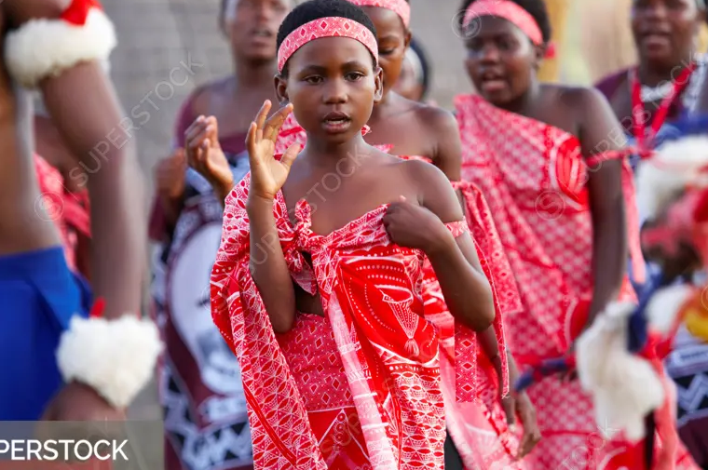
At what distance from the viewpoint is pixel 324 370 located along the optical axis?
28.3 ft

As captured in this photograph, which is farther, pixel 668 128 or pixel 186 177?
pixel 186 177

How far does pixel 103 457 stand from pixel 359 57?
1.67 metres

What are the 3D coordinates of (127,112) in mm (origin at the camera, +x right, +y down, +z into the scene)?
(-1751, -949, 23342)

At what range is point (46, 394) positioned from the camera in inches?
309

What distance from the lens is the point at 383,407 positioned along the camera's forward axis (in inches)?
332

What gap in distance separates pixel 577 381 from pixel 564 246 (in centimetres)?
63

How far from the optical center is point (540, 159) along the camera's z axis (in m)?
12.1

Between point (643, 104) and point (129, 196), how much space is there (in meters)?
6.82

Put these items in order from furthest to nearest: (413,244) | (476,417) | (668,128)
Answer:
(476,417), (413,244), (668,128)

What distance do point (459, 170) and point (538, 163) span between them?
2.06m

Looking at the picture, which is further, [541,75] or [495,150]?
[541,75]

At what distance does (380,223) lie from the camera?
27.6 feet

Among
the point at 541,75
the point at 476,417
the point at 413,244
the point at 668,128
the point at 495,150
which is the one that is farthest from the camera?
the point at 541,75

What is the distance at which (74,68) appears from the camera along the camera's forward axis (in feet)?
25.2

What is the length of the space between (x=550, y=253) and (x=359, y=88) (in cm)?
412

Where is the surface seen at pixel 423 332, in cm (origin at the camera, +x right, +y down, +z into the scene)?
(20, 28, 877)

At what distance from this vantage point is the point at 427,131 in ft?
32.7

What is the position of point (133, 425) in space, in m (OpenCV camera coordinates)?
(-0.79, 0.69, 10.85)

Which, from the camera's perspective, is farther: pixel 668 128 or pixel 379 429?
pixel 379 429

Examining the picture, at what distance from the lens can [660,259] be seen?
6.25 m

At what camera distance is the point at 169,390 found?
48.9 feet

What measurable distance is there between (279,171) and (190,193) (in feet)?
19.9
